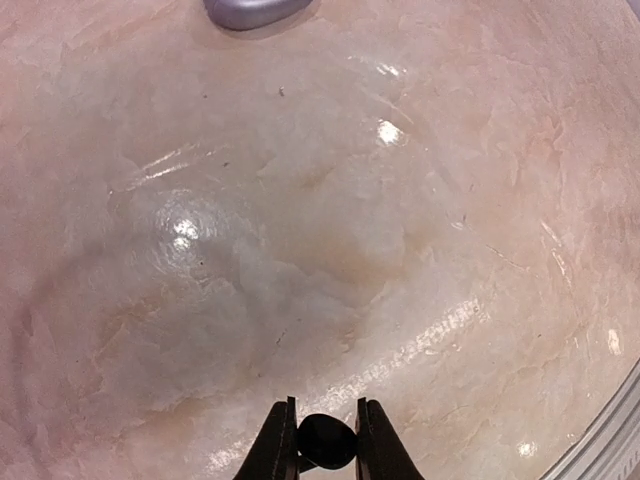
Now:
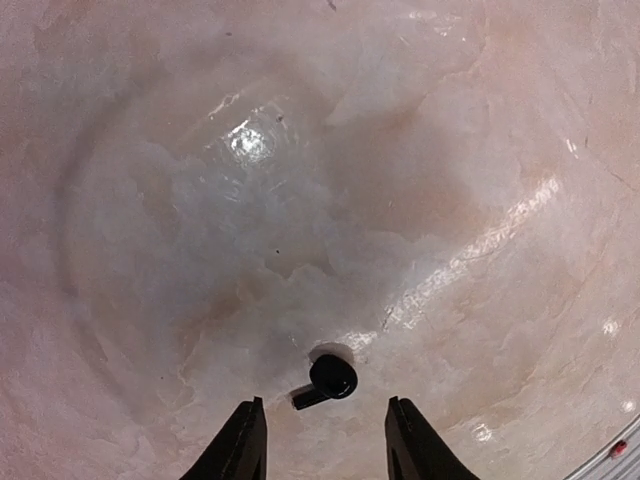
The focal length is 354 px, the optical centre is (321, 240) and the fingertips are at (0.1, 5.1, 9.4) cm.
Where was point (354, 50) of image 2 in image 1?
[289, 126]
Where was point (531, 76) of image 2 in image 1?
[421, 164]
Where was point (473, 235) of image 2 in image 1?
[359, 277]
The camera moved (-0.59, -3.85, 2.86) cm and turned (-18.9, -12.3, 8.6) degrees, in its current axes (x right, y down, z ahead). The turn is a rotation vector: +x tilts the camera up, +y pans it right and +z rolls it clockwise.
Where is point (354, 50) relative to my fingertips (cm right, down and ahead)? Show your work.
Same point in image 1: (289, 126)
Lens distortion: too large to triangulate
Depth ≈ 10.8 cm
Right of the camera ≈ 1.1 cm
Down from the camera ≈ -6.5 cm
Offset = (right, down, depth) - fingertips = (1.1, -6.5, 10.8) - (0.1, 5.1, 9.4) = (1.0, -11.6, 1.4) cm
Is that point where the fingertips would close? no
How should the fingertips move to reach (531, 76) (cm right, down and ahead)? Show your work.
Same point in image 1: (421, 164)
Lens distortion: too large to triangulate
Depth ≈ 10.9 cm
Right of the camera ≈ 8.1 cm
Down from the camera ≈ -6.3 cm
Offset = (right, down, depth) - fingertips = (8.1, -6.3, 10.9) - (0.1, 5.1, 9.4) = (8.0, -11.4, 1.5) cm
Is that point where the fingertips would close? no
